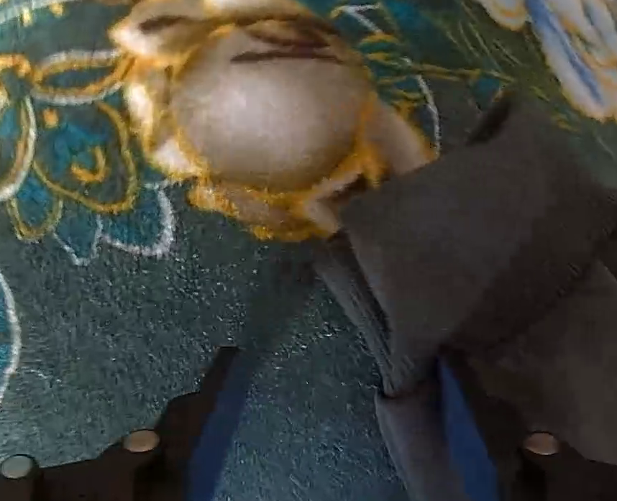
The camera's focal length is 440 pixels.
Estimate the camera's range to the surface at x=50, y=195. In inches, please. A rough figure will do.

4 in

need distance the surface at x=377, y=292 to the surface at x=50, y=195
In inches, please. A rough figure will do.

4 in

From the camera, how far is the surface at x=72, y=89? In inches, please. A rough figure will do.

4 in

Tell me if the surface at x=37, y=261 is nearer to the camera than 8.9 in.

Yes

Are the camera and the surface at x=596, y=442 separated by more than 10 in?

No

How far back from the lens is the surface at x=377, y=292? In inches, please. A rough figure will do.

5 in

